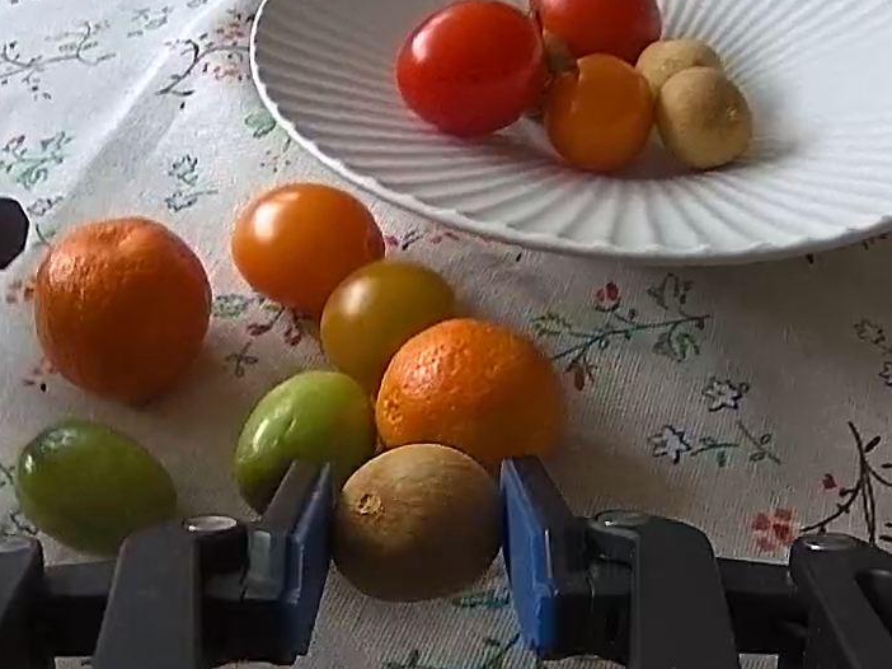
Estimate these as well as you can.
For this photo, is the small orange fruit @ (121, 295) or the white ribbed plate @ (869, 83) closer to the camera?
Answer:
The small orange fruit.
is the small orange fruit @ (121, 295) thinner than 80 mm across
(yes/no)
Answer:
Yes.
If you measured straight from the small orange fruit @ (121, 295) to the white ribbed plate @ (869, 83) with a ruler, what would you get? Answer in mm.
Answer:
209 mm.
